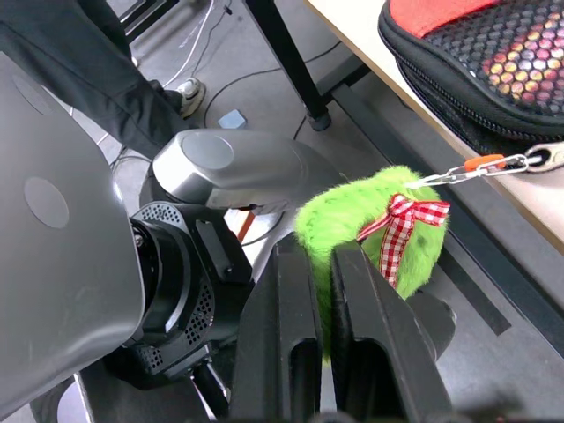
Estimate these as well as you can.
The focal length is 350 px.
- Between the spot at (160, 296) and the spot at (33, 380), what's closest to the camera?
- The spot at (33, 380)
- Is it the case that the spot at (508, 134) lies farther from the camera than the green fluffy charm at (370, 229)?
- Yes
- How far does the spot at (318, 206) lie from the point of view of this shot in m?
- 0.092 meters
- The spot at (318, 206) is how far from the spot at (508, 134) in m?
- 0.110 meters
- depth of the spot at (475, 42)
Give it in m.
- 0.157 meters
